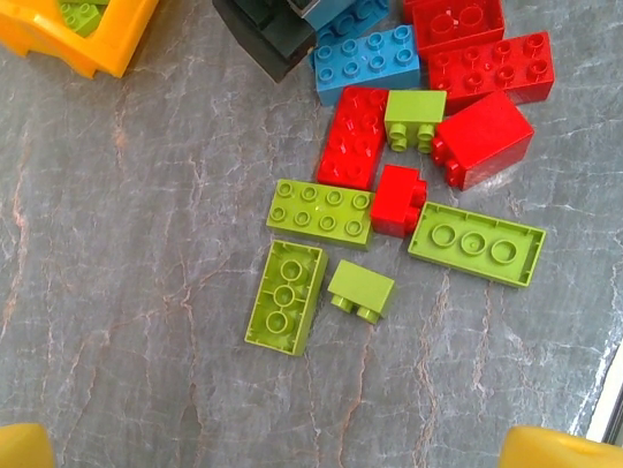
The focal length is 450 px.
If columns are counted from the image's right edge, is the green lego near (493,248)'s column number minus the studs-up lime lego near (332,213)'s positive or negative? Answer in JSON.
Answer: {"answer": "negative"}
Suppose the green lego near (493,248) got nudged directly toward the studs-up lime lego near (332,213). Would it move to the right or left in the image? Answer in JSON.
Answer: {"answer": "left"}
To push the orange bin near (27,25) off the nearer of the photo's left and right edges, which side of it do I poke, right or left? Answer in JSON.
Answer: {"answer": "right"}
